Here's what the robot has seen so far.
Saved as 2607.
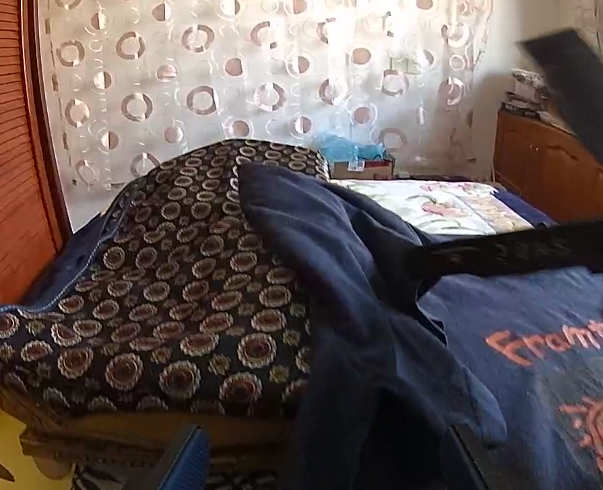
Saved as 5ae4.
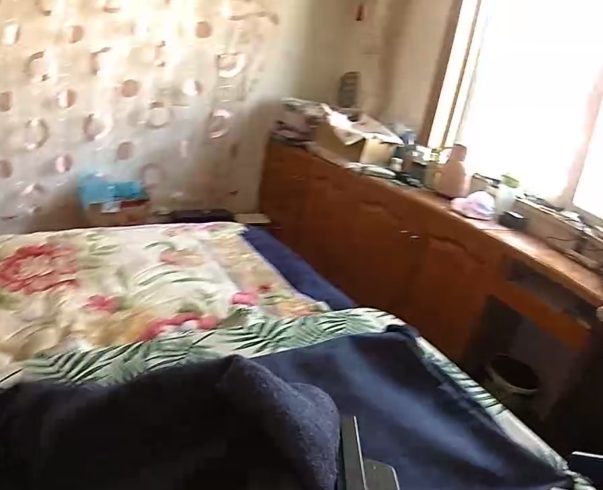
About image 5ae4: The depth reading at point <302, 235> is 2085 millimetres.
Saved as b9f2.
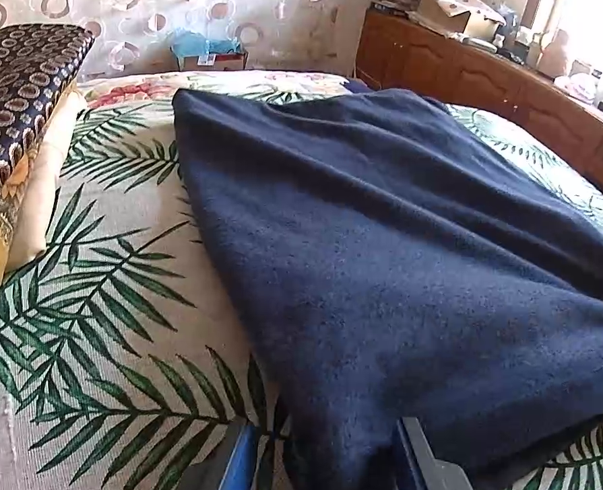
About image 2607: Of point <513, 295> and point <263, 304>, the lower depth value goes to point <263, 304>.
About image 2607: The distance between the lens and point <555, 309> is 285 millimetres.
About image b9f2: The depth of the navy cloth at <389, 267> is 165 millimetres.
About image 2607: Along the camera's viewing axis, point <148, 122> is 1887 millimetres out.
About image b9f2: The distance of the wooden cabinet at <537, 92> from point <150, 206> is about 1463 millimetres.
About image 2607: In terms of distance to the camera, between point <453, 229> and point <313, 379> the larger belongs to point <453, 229>.
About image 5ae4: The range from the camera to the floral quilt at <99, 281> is 981 millimetres.
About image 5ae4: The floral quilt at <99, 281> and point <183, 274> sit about 231 millimetres from each other.
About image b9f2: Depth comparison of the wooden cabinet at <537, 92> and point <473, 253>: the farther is the wooden cabinet at <537, 92>.
